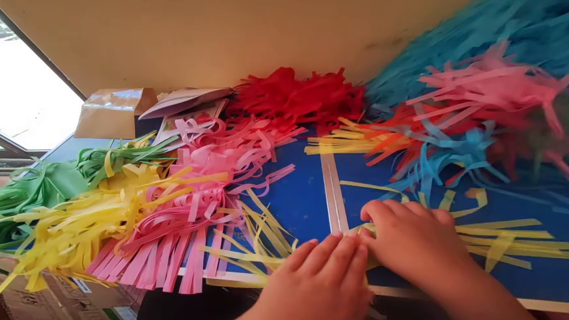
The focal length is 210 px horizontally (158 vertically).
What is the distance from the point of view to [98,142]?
424mm

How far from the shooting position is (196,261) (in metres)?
0.212

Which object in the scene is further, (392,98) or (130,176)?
(392,98)

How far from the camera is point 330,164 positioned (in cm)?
36.2

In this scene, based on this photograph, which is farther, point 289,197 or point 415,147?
point 415,147

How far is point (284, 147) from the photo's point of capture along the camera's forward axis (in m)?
0.404

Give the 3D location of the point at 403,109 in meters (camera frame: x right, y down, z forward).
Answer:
(0.198, -0.110, 0.414)

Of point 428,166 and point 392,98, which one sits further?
point 392,98

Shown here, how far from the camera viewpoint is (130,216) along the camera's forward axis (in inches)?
9.01

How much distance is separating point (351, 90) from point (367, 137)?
162 mm

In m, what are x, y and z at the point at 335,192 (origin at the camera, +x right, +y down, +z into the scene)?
(0.074, 0.065, 0.314)

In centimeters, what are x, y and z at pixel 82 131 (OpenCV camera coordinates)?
(-47.7, -9.6, 44.1)

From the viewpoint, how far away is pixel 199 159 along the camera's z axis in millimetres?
312

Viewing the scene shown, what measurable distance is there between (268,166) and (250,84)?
1.186 ft

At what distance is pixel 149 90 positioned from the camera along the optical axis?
493mm

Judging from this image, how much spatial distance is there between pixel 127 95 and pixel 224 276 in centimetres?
54.5

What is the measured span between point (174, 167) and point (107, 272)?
221 mm

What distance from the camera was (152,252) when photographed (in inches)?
8.37

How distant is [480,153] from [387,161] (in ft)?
0.324

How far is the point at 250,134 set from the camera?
0.396 m

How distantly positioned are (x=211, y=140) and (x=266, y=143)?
0.339ft
